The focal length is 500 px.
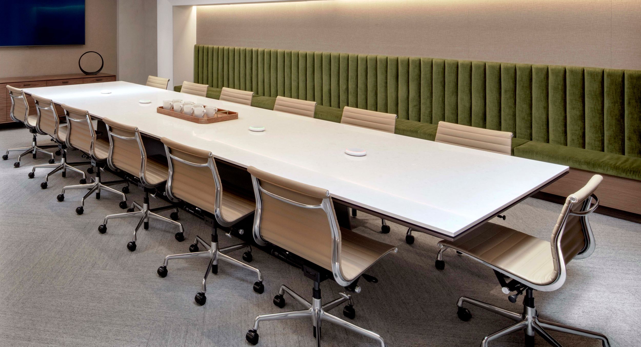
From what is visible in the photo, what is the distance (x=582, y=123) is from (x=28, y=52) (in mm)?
8211

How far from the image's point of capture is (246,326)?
2740 mm

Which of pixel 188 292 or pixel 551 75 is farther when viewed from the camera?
pixel 551 75

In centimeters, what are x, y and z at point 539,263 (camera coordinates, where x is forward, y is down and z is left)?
(238, 43, -104)

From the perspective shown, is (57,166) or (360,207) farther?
(57,166)

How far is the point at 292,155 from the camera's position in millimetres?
3115

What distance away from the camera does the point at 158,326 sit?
8.89 ft

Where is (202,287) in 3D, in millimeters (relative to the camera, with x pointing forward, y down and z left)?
(2992, 681, 702)

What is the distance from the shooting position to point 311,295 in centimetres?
308

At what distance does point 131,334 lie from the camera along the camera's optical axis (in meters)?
2.63

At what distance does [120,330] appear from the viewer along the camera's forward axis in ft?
8.76

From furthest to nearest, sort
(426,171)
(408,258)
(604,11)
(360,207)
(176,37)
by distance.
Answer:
1. (176,37)
2. (604,11)
3. (408,258)
4. (426,171)
5. (360,207)

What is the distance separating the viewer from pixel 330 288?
317 centimetres

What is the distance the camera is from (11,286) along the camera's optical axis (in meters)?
3.10

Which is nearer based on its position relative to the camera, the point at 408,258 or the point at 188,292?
the point at 188,292

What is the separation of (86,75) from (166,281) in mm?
6589

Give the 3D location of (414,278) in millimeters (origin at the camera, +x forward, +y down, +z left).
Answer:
(3330, 693, -626)

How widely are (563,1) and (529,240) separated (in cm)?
343

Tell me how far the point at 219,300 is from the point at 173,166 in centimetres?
87

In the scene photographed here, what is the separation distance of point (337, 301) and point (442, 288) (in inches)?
32.9

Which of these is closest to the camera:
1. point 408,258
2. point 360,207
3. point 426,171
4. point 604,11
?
point 360,207

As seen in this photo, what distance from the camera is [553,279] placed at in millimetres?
2156

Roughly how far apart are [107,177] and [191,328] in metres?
3.29
